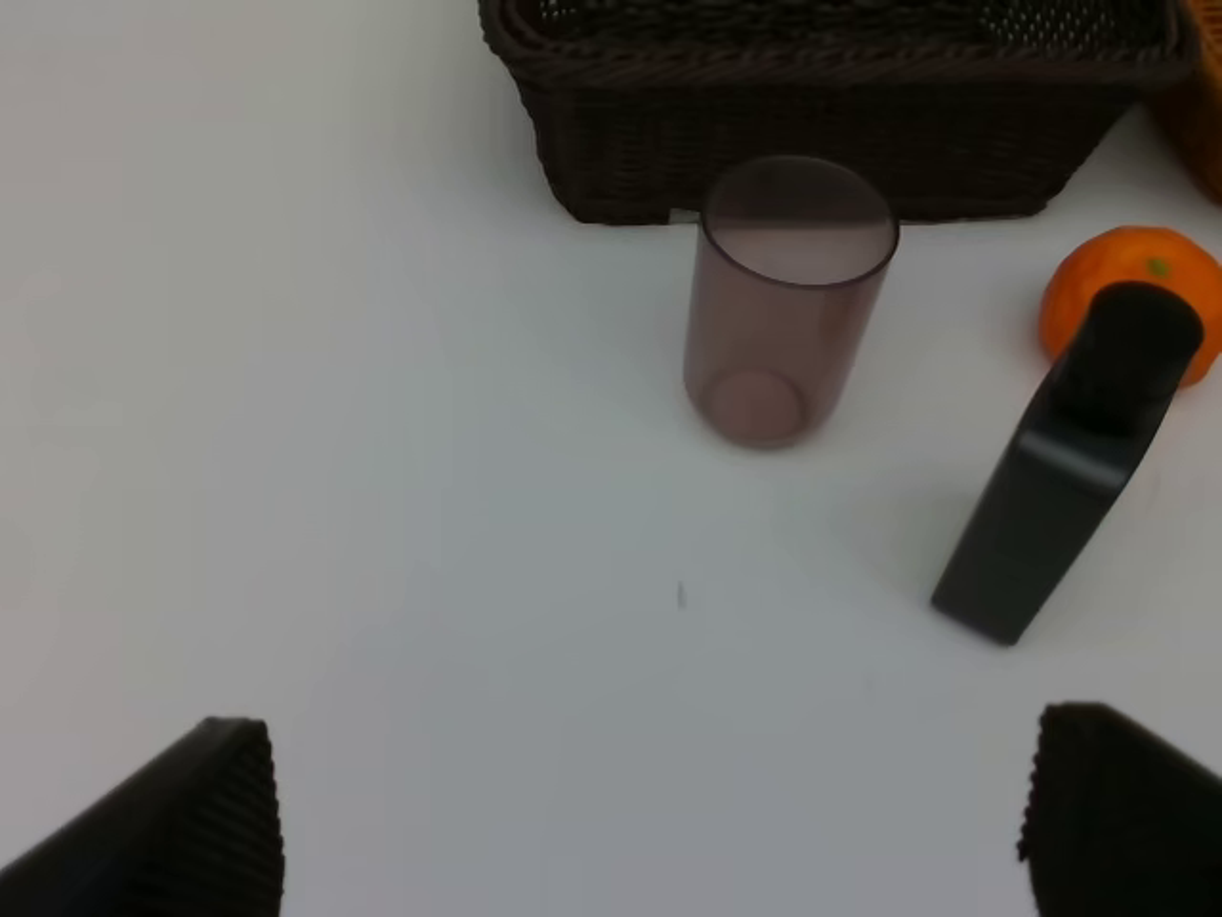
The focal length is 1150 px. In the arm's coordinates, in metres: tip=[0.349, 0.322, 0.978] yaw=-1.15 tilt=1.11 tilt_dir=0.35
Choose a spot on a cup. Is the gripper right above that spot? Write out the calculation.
Cup: at (799, 237)
Where the gripper would land: below the picture
Error right in the picture ≈ 0.079 m
Error up in the picture ≈ 0.266 m
Picture right, in the arm's axes = (cos(yaw), sin(yaw)) = (cos(-1.15), sin(-1.15)) = (0.408, -0.913)
Picture up, in the arm's axes = (-sin(yaw), cos(yaw)) = (0.913, 0.408)
Move = error right × picture right + error up × picture up = 0.079 × (0.408, -0.913) + 0.266 × (0.913, 0.408) = (0.275, 0.036) m
New position = tip + move = (0.349, 0.322) + (0.275, 0.036) = (0.624, 0.358) m
Distance to move = √(0.275² + 0.036²) = 0.277 m
Lined up (within 0.02 m)? 0.277 ≥ 0.02, so no
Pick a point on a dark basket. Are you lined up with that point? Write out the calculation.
Dark basket: at (969, 106)
Where the gripper would land: below the picture
Error right in the picture ≈ 0.156 m
Error up in the picture ≈ 0.350 m
Picture right, in the arm's axes = (cos(yaw), sin(yaw)) = (cos(-1.15), sin(-1.15)) = (0.408, -0.913)
Picture up, in the arm's axes = (-sin(yaw), cos(yaw)) = (0.913, 0.408)
Move = error right × picture right + error up × picture up = 0.156 × (0.408, -0.913) + 0.350 × (0.913, 0.408) = (0.383, 0.000) m
New position = tip + move = (0.349, 0.322) + (0.383, 0.000) = (0.732, 0.322) m
Distance to move = √(0.383² + 0.000²) = 0.383 m
Lined up (within 0.02 m)? 0.383 ≥ 0.02, so no
